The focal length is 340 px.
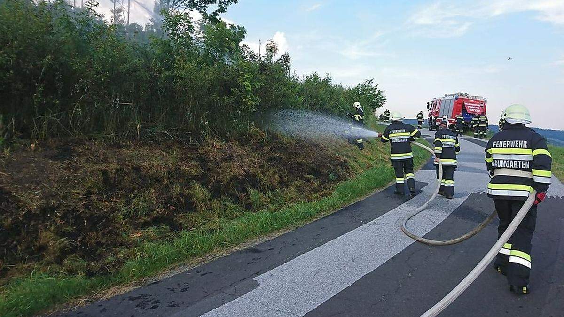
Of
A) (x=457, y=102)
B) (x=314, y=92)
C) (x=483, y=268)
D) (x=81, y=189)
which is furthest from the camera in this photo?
(x=457, y=102)

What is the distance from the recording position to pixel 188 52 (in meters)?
7.48

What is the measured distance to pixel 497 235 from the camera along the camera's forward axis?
4.84 metres

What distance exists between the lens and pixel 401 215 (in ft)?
19.0

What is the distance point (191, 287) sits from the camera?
3441mm

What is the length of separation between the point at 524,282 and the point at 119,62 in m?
6.36

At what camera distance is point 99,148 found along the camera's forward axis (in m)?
5.36

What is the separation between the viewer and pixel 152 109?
6660 mm

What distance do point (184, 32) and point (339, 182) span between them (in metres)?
4.84

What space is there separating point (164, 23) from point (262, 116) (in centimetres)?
317

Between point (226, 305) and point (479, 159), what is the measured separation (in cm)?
1265

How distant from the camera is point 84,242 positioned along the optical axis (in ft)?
12.9

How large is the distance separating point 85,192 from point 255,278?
2.53 m

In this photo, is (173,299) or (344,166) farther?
(344,166)

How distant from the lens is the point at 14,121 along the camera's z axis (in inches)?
190

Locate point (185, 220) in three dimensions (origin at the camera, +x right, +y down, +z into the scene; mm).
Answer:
(-1403, 901, 4965)

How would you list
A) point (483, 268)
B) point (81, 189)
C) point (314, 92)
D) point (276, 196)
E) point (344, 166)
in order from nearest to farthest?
1. point (483, 268)
2. point (81, 189)
3. point (276, 196)
4. point (344, 166)
5. point (314, 92)

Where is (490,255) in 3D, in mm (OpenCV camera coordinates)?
(1977, 916, 3234)

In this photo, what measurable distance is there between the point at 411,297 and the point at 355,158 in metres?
7.40

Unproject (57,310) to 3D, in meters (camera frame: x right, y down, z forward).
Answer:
(-2.00, 1.35, 3.05)

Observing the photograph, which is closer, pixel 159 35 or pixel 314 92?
pixel 159 35

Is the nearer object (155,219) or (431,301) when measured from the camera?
(431,301)

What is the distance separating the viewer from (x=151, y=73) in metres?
6.42
